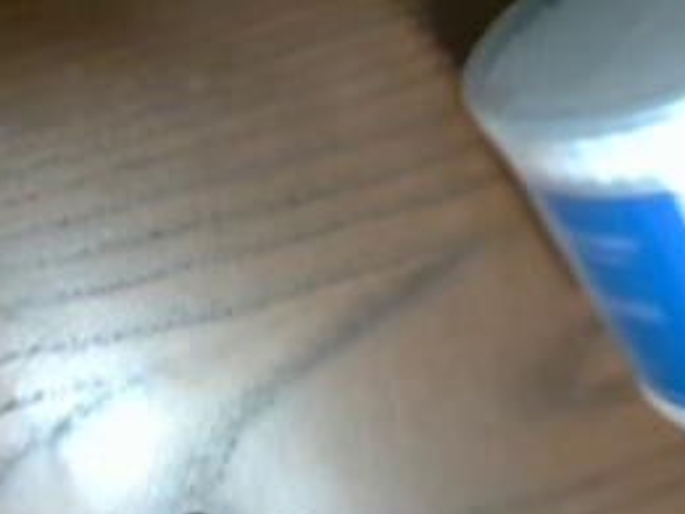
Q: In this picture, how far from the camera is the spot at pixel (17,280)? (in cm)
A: 16.9cm
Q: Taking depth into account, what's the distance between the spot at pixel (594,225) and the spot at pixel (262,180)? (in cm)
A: 6.6cm
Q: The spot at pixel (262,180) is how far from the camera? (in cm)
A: 18.0cm
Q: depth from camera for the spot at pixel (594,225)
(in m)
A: 0.154m
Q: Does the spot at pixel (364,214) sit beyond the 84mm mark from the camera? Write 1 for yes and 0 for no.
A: 1
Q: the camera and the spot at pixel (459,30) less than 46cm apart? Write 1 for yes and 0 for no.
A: 1
